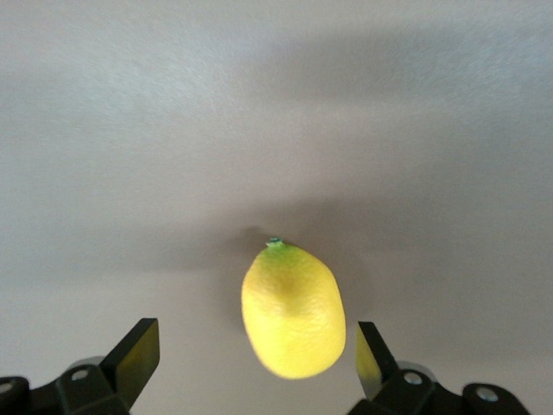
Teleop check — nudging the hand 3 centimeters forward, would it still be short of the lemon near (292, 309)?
nope
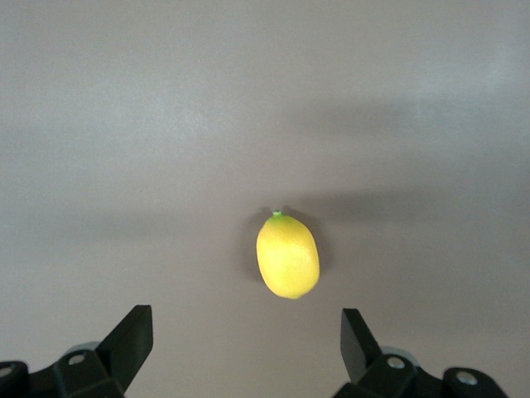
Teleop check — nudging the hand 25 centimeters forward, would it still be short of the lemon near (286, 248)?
nope
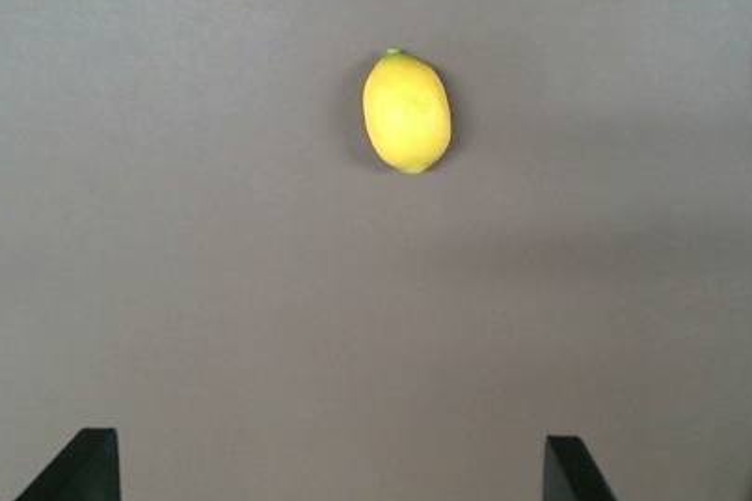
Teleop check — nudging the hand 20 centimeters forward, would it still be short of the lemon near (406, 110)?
yep
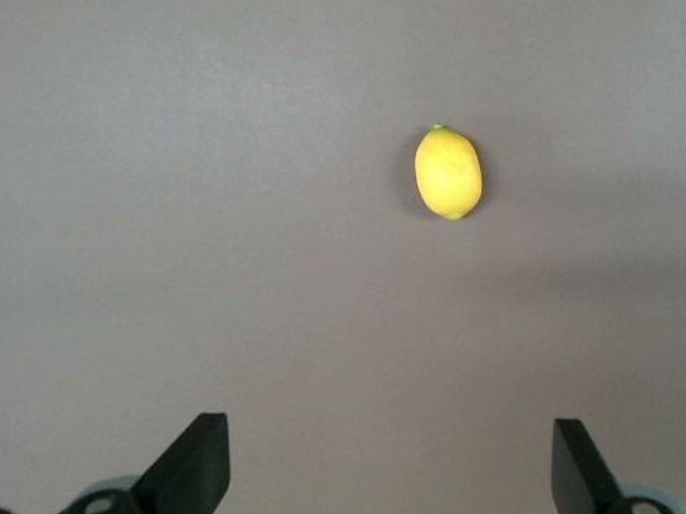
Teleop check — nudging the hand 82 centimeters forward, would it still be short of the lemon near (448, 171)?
nope
